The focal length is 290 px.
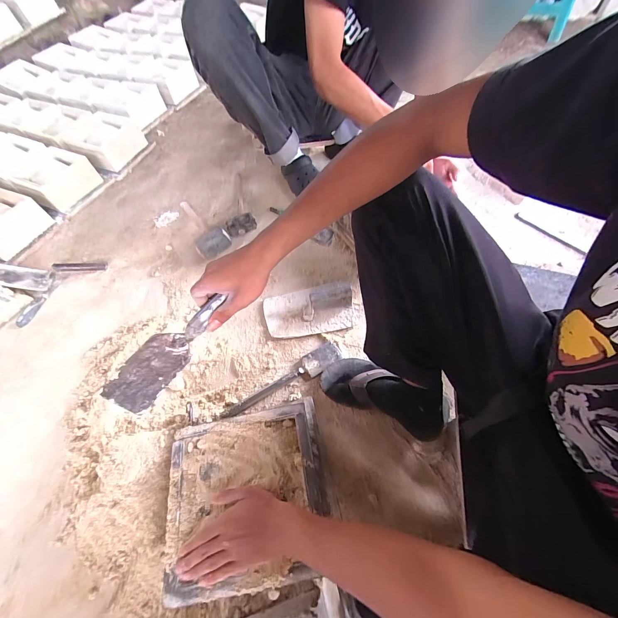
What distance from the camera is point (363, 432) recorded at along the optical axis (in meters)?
0.611

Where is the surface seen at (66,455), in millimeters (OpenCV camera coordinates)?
(-525, 318, 629)

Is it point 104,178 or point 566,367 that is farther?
point 104,178

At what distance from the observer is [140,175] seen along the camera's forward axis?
1.087 m

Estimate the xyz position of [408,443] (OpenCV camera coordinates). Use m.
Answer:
(0.202, 0.274, 0.591)

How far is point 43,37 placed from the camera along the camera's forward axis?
132.2cm

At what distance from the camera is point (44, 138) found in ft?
3.465

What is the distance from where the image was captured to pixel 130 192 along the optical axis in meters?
1.037

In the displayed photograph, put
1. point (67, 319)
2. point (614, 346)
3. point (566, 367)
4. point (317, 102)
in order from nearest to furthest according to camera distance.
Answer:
1. point (614, 346)
2. point (566, 367)
3. point (67, 319)
4. point (317, 102)

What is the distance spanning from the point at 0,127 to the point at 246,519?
5.370 ft

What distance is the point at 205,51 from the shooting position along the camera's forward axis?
534mm

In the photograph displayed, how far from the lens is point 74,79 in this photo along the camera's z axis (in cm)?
123.5

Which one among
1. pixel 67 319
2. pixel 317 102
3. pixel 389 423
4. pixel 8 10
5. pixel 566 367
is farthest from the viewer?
pixel 8 10

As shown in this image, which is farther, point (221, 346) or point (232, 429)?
point (221, 346)

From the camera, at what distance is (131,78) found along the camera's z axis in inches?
46.47

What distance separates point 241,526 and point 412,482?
0.331 m

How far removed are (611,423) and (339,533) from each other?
289 mm

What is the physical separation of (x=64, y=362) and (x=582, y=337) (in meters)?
0.993

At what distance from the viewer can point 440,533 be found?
1.705 ft

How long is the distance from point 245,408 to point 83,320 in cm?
53.6

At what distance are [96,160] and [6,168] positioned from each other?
28.6cm

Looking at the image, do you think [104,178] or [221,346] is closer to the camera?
[221,346]

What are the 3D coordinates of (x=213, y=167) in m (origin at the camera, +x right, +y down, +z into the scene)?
(-0.358, -0.529, 1.089)
